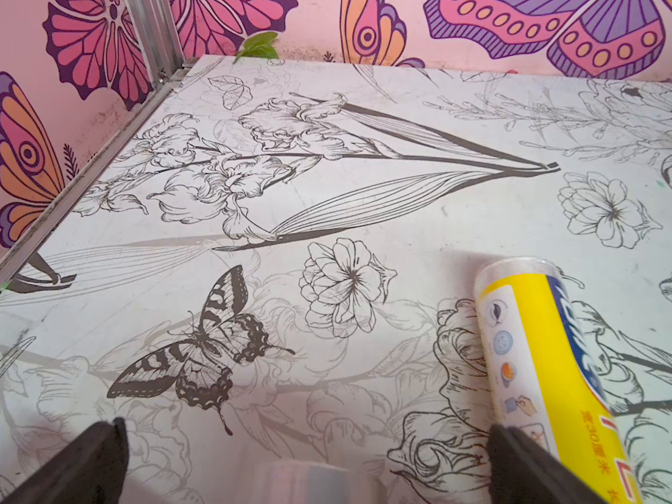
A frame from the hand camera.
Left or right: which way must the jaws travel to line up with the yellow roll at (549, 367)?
Pretty sure it's right.

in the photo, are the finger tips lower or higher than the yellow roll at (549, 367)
In the photo, the finger tips appear lower than the yellow roll at (549, 367).

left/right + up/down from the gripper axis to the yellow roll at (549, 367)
The gripper should go 9.3 cm right and 2.3 cm down.

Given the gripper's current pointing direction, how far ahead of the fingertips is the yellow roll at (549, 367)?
4.6 cm.

